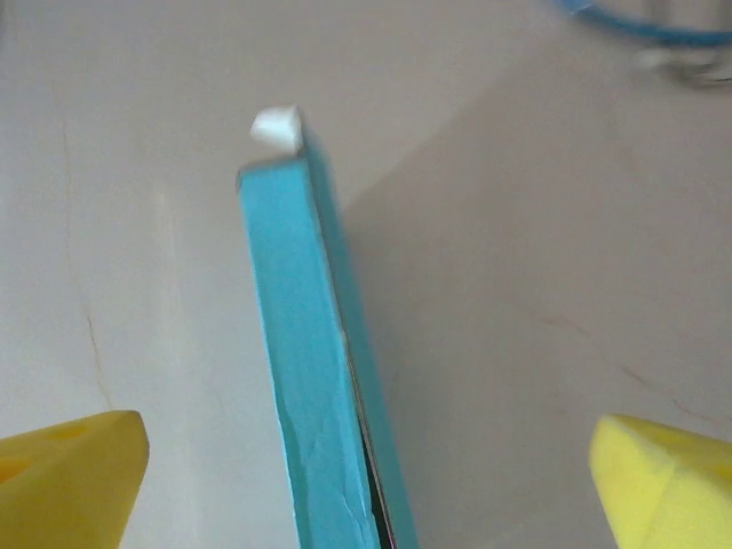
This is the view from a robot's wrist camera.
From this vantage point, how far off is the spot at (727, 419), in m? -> approximately 0.261 metres
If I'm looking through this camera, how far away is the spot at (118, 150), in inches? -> approximately 11.6 inches
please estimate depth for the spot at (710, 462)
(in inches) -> approximately 2.8 inches
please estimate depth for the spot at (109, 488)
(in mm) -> approximately 83 millimetres
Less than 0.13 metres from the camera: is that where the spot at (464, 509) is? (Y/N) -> N
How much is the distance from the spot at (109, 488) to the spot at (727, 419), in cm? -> approximately 31.9 centimetres
